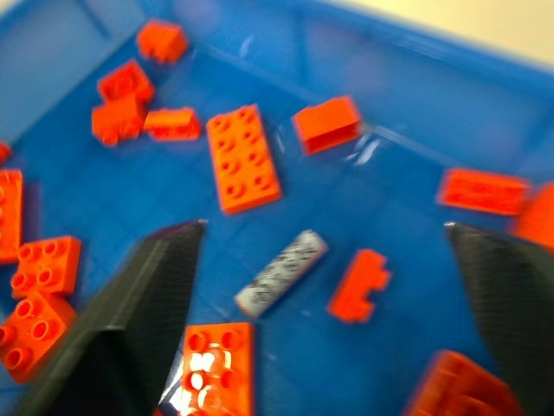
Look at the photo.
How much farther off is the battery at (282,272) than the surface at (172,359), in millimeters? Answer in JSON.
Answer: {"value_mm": 83}
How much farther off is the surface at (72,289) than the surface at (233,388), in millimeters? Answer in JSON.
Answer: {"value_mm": 43}
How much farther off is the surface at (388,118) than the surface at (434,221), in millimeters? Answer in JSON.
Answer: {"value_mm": 28}
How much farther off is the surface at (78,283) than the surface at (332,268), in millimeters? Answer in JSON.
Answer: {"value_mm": 26}
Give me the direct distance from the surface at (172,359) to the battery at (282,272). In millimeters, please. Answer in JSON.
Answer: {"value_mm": 87}
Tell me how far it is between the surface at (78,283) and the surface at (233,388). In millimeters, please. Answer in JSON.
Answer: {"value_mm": 107}
